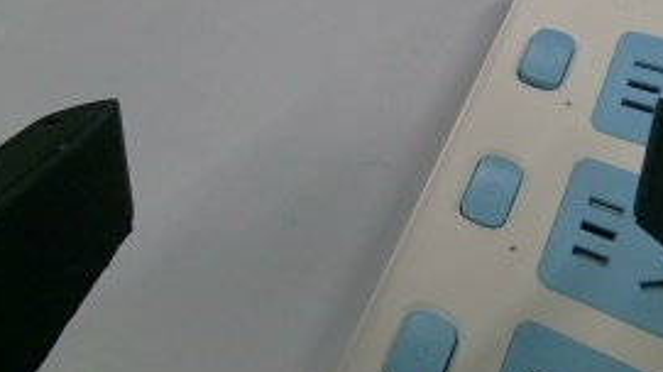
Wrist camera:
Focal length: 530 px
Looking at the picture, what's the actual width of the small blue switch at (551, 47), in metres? 0.012 m, roughly.
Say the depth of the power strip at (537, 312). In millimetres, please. Depth: 115 mm.
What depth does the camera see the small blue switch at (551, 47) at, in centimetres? I'd estimate 14.7 cm.
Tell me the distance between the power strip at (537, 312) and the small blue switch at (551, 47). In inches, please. approx 2.8 in
